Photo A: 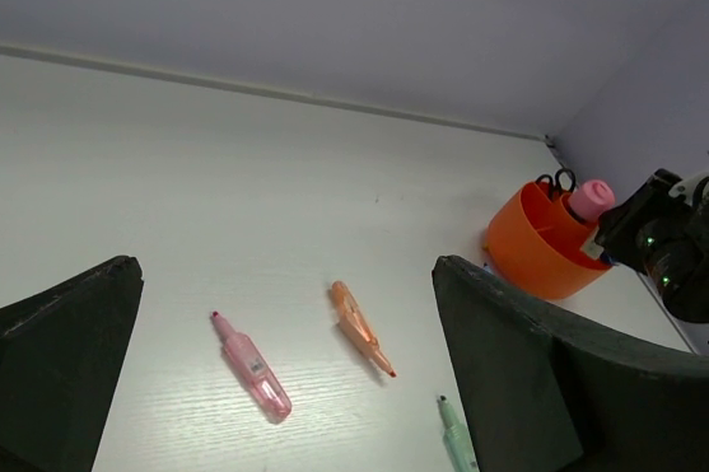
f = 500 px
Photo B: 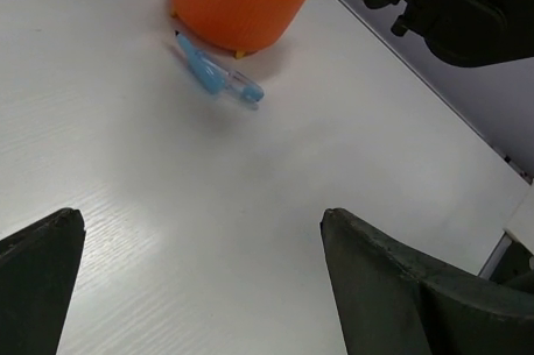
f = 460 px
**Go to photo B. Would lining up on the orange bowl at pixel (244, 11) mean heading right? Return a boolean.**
true

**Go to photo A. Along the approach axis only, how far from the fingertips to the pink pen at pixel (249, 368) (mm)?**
93

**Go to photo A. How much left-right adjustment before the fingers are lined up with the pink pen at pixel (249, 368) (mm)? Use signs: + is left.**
44

